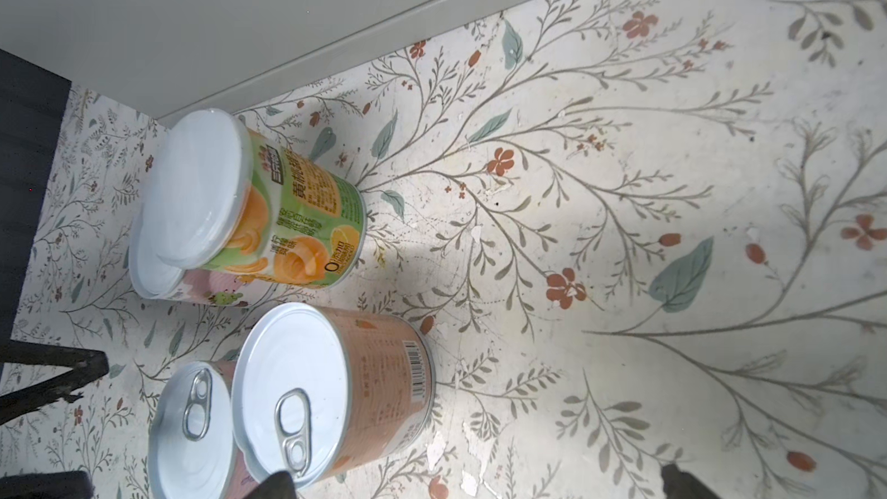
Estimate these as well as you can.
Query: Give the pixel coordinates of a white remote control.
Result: white remote control not found
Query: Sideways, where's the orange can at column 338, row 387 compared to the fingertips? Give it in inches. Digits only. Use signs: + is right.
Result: -2.2
